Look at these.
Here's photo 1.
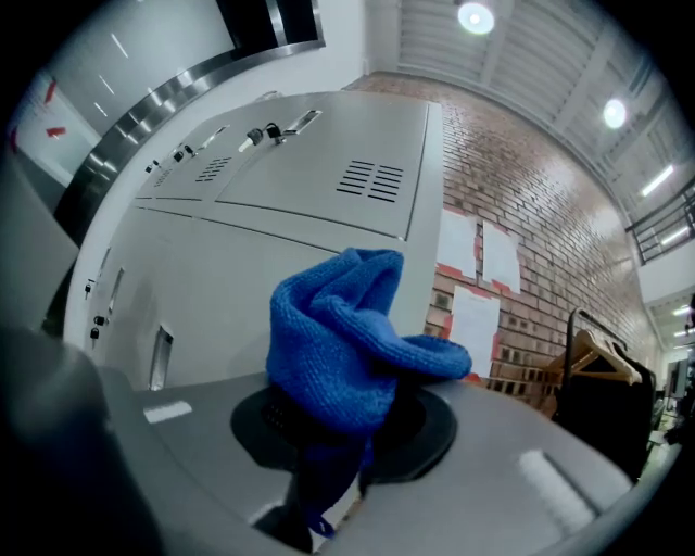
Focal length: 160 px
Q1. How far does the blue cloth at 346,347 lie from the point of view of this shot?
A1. 6.4 cm.

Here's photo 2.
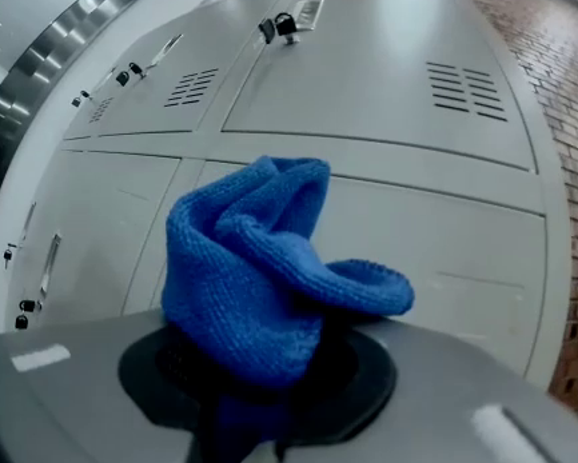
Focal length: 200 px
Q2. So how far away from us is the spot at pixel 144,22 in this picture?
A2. 38.9 cm.

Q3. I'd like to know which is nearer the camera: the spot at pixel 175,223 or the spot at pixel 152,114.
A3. The spot at pixel 175,223.

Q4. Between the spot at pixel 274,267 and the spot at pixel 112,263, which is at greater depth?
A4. The spot at pixel 112,263.

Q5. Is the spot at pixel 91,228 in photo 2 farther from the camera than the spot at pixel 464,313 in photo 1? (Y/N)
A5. N.

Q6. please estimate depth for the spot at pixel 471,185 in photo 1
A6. 70.0 cm.

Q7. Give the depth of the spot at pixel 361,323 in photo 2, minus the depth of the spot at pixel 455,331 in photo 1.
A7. -41.4 cm.

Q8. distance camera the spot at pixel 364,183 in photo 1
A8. 16.7 cm.

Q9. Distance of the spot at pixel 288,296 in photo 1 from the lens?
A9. 7.1 cm.

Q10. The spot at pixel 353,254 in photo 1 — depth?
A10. 9.6 cm.

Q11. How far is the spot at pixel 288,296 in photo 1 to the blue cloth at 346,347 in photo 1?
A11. 3.3 cm.

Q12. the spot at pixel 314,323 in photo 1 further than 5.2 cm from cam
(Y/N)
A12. Y.

